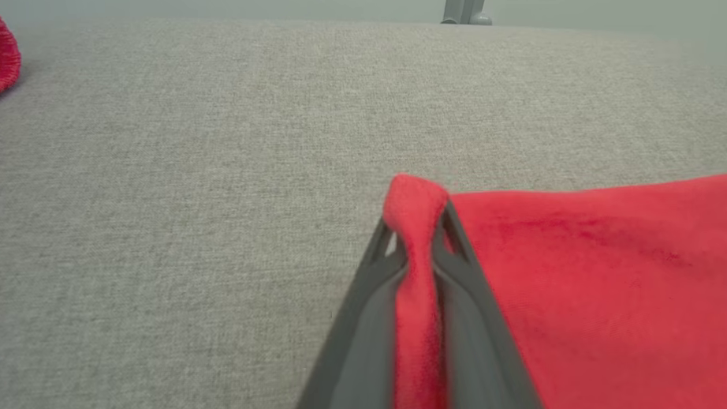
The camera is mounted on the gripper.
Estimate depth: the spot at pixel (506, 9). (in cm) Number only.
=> 58.9
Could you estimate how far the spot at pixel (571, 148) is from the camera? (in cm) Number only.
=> 19.9
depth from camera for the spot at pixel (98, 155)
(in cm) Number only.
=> 18.7
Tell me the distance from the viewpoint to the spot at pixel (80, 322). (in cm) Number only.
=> 13.8
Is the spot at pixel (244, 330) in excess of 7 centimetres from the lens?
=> Yes
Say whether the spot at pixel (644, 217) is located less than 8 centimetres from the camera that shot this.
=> No
